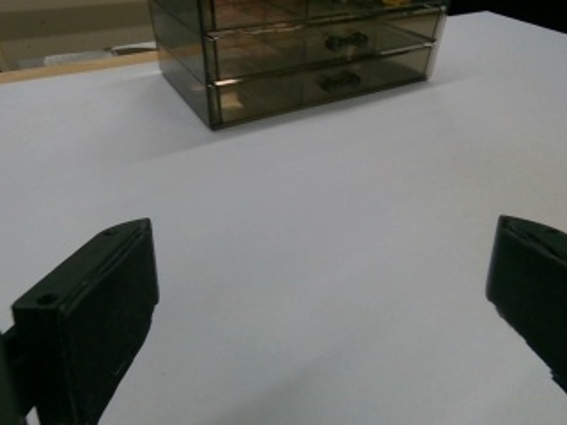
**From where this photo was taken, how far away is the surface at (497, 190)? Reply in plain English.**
Depth: 24.9 cm.

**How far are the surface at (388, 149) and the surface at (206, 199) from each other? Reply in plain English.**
Estimated: 14.0 cm.

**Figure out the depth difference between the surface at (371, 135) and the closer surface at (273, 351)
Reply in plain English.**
Just about 14.0 cm.

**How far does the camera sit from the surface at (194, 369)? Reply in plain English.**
Around 15.3 cm.

